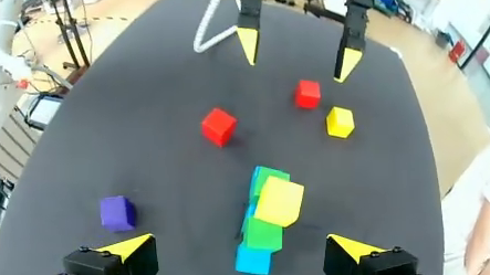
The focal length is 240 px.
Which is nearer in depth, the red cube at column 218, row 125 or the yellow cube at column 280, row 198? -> the yellow cube
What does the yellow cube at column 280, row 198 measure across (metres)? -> 0.03 m
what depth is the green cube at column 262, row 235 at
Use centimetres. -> 19 cm
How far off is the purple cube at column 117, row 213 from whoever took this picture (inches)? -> 8 in
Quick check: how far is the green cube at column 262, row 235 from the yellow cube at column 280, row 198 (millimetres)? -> 39 mm
